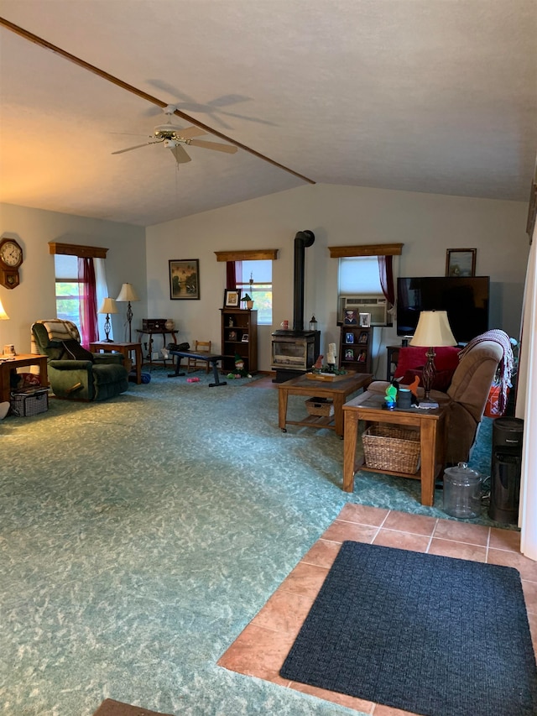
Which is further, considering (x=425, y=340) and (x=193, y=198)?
(x=193, y=198)

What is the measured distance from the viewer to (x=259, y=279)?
29.1 feet

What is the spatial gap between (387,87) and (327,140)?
5.90ft

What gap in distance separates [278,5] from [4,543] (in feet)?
10.8

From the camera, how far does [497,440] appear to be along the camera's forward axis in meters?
3.26

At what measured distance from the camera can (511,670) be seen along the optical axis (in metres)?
1.98

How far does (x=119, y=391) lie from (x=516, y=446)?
17.3 ft

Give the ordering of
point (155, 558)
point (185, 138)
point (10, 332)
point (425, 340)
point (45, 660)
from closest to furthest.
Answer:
point (45, 660), point (155, 558), point (425, 340), point (185, 138), point (10, 332)

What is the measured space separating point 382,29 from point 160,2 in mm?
1228

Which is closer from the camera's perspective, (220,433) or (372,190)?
(220,433)

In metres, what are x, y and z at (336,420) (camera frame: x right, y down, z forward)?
(0.66, 0.60, 5.09)

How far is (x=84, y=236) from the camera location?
27.0ft

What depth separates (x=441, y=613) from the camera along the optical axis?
2324 mm

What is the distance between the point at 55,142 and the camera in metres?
5.36

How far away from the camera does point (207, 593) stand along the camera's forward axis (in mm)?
2477

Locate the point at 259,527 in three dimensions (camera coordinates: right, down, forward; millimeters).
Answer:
(-53, 1015, 3154)

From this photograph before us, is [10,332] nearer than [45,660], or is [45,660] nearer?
[45,660]

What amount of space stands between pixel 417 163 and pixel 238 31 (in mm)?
3068

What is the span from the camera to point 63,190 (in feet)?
22.4

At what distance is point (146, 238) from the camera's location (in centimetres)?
961

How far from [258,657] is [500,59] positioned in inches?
126

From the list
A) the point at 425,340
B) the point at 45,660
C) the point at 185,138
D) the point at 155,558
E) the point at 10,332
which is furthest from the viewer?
the point at 10,332

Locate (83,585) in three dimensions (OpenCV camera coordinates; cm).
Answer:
(-89, 110, 254)
